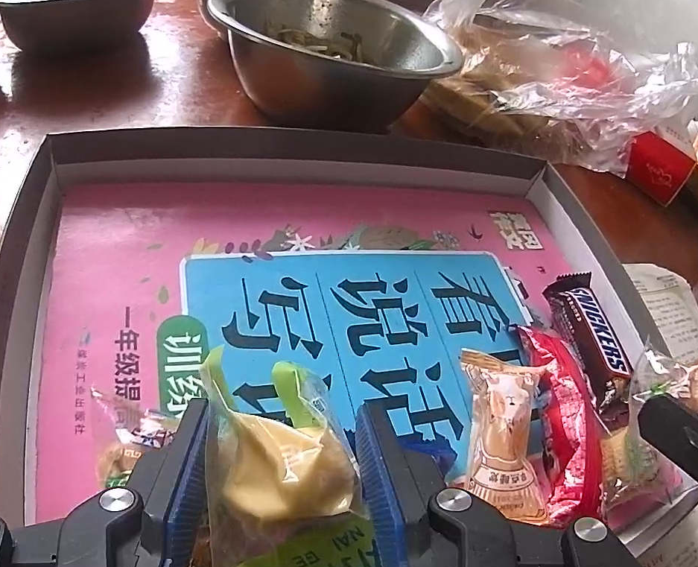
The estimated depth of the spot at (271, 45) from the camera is 22 cm.
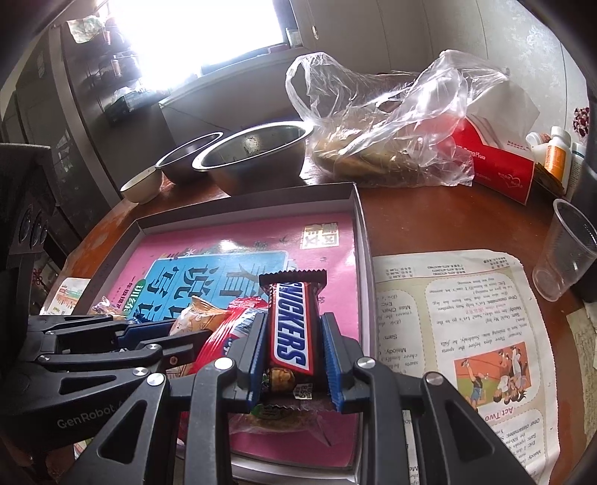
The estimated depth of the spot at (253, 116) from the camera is 103 cm.
